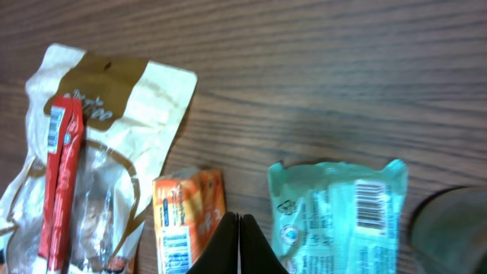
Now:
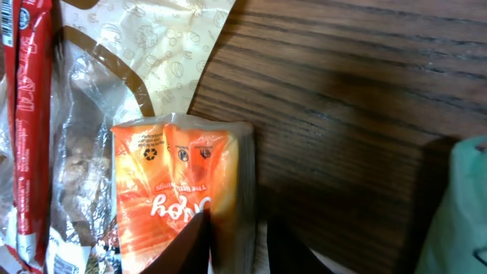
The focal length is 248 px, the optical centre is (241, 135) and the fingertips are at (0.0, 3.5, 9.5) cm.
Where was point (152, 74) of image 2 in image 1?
[138, 160]
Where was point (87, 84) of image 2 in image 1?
[102, 169]
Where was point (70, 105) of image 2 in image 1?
[91, 181]
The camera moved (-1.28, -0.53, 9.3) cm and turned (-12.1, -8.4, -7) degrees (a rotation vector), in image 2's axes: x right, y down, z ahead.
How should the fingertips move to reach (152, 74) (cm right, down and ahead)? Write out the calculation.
Match in image 1: (138, 160)
Lens distortion: small
Corrected for the turn = (138, 160) rotated by (12.1, 8.4, 7) degrees = (179, 97)
Parallax in x = 179 - 152 = 27 px
Pixels from centre = 179 - 241 = -62 px
Depth = (focal length × move right - pixels from centre × move ahead) / parallax = (248 × (-1.28) - (-62) × 9.3) / 27 = (-317.44 - (-576.6)) / 27 = 259.16 / 27 = 9.6 cm
Right of the camera = (x - centre x) × depth / focal length = (152 - 241) × 9.6 / 248 = -3.4 cm
Down from the camera = (y - centre y) × depth / focal length = (74 - 135) × 9.6 / 248 = -2.4 cm
Offset = (right, down, depth) - fingertips = (-3.4, -2.4, 9.6) - (0.0, 3.5, 9.5) = (-3.4, -5.9, 0.1) cm
Between the fingers? no
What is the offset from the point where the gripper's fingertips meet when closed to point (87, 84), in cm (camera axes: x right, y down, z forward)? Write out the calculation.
Match in image 1: (102, 169)
Lens distortion: small
Corrected for the turn = (102, 169) rotated by (12.1, 8.4, 7) degrees = (147, 102)
Parallax in x = 147 - 87 = 60 px
Pixels from centre = 147 - 241 = -94 px
Depth = (focal length × move right - pixels from centre × move ahead) / parallax = (248 × (-1.28) - (-94) × 9.3) / 60 = (-317.44 - (-874.2)) / 60 = 556.76 / 60 = 9.3 cm
Right of the camera = (x - centre x) × depth / focal length = (87 - 241) × 9.3 / 248 = -5.8 cm
Down from the camera = (y - centre y) × depth / focal length = (84 - 135) × 9.3 / 248 = -1.9 cm
Offset = (right, down, depth) - fingertips = (-5.8, -1.9, 9.3) - (0.0, 3.5, 9.5) = (-5.8, -5.4, -0.2) cm
Between the fingers? no
